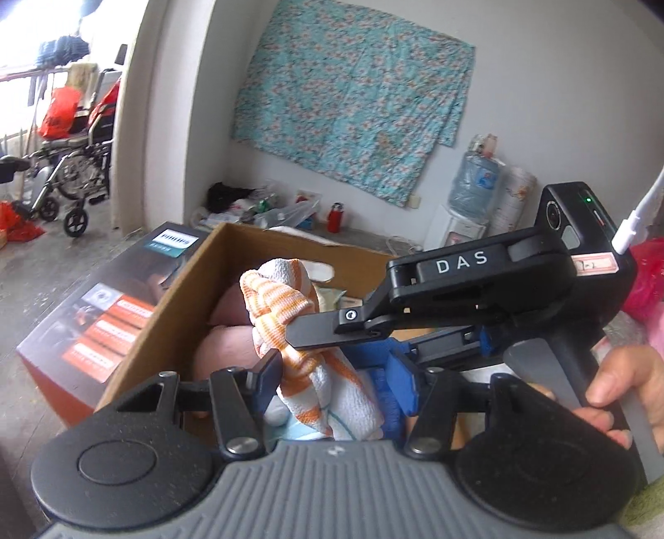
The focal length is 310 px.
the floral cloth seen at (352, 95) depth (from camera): 162.9cm.
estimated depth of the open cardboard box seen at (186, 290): 34.2cm.
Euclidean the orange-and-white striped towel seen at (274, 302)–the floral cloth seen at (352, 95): 186.4cm.
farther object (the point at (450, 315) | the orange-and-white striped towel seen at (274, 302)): The orange-and-white striped towel seen at (274, 302).
